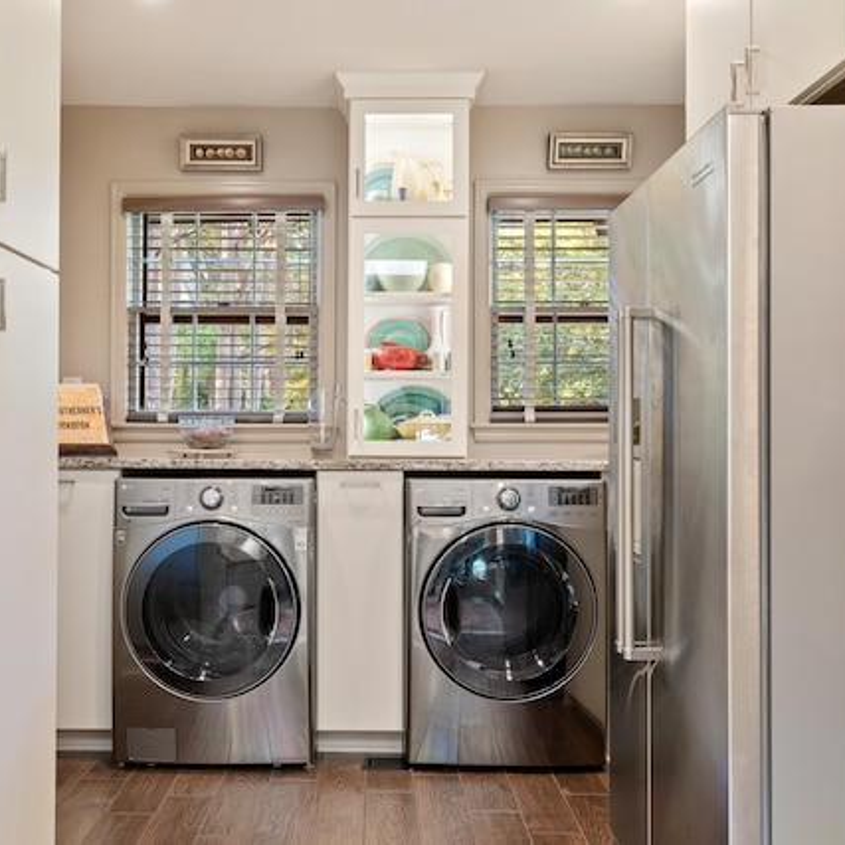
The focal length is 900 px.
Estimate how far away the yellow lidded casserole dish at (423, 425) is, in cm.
337.9
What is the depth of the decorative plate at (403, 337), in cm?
349.2
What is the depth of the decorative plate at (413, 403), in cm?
345.3
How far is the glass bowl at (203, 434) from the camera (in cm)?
359.6
